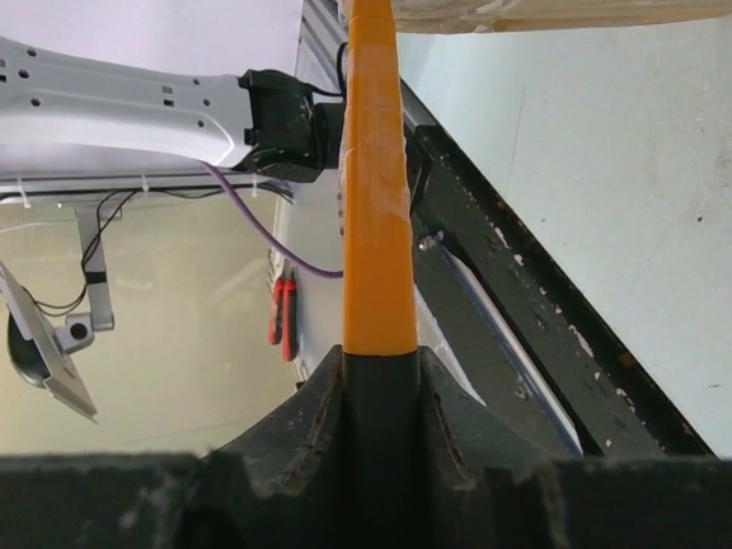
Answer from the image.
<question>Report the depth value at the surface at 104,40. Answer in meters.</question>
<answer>Around 0.692 meters</answer>
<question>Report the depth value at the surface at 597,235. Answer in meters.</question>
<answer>Around 0.305 meters</answer>
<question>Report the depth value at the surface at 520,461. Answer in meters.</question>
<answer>Around 0.070 meters</answer>
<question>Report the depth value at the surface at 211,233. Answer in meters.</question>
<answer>Around 1.101 meters</answer>
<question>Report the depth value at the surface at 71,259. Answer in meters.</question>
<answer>Around 0.863 meters</answer>
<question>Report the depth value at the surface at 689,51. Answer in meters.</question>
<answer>Around 0.244 meters</answer>
